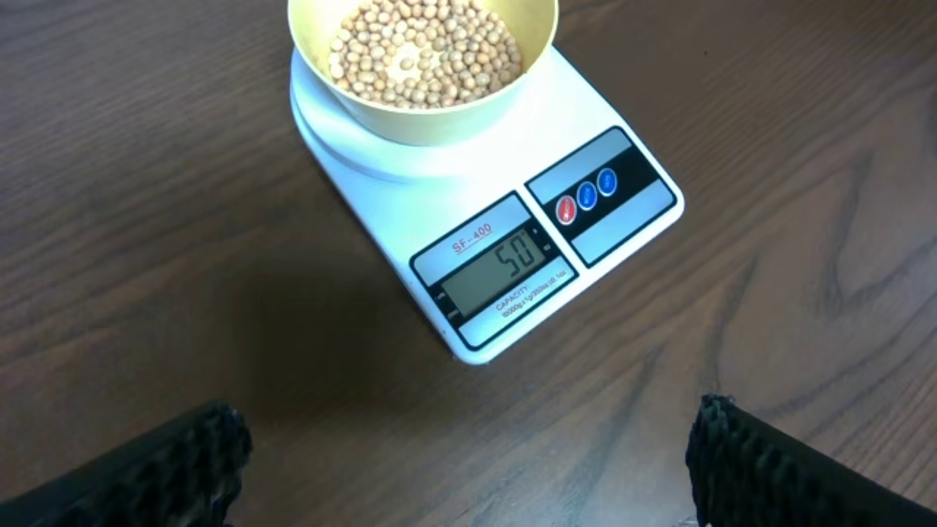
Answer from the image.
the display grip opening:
2.0cm
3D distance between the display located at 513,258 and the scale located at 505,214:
2.3cm
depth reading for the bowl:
21.5cm
